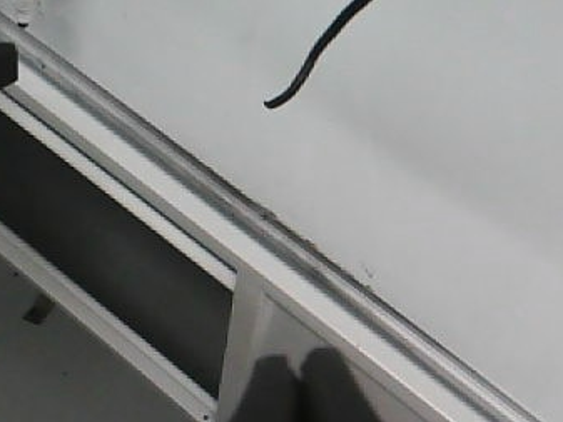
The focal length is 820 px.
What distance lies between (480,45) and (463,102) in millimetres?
23

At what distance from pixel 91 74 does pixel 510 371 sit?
0.793ft

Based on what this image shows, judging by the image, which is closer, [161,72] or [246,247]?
[161,72]

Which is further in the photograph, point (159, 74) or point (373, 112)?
point (159, 74)

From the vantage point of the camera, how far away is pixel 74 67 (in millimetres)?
416

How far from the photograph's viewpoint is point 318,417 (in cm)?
9.2

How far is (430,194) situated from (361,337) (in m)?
0.14

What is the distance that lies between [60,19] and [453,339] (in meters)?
0.23

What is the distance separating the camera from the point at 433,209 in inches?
11.71

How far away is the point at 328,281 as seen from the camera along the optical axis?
0.38m

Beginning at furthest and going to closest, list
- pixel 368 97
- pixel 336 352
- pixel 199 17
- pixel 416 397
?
pixel 336 352 → pixel 416 397 → pixel 199 17 → pixel 368 97

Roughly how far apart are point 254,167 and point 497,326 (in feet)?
0.41

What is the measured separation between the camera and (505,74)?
0.763ft

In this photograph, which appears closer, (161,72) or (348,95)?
(348,95)

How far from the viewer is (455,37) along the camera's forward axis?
0.773 feet

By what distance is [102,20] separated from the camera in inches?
14.27

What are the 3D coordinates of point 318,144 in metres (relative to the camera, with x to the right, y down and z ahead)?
(0.014, -0.026, 0.318)

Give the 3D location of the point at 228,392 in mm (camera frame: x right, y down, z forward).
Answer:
(-41, 139, 632)

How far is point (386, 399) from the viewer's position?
460 millimetres

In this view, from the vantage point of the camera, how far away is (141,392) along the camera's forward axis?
1.22m

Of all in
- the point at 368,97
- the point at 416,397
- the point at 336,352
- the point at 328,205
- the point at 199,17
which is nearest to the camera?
the point at 368,97

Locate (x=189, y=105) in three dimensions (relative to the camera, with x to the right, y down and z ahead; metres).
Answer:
(-0.041, -0.047, 0.363)

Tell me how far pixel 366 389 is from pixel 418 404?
0.06 m
